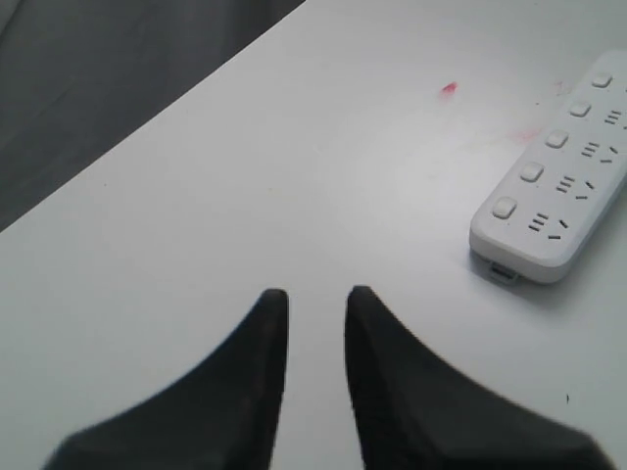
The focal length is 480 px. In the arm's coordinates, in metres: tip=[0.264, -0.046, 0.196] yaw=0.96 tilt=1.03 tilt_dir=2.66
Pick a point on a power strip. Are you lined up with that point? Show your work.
Power strip: at (554, 196)
Going straight down, the gripper lands: below the picture
Gap right in the picture ~ 0.139 m
Gap up in the picture ~ 0.183 m
Picture right, in the arm's axes = (cos(yaw), sin(yaw)) = (cos(0.96), sin(0.96)) = (0.574, 0.819)
Picture up, in the arm's axes = (-sin(yaw), cos(yaw)) = (-0.819, 0.574)
Move = gap right * picture right + gap up * picture up = 0.139 * (0.574, 0.819) + 0.183 * (-0.819, 0.574) = (-0.070, 0.219) m
New position = tip + move = (0.264, -0.046) + (-0.070, 0.219) = (0.194, 0.173) m
Distance to move = sqrt((-0.070)**2 + 0.219**2) = 0.230 m
Lined up (within 0.02 m)? 0.230 >= 0.02, so no
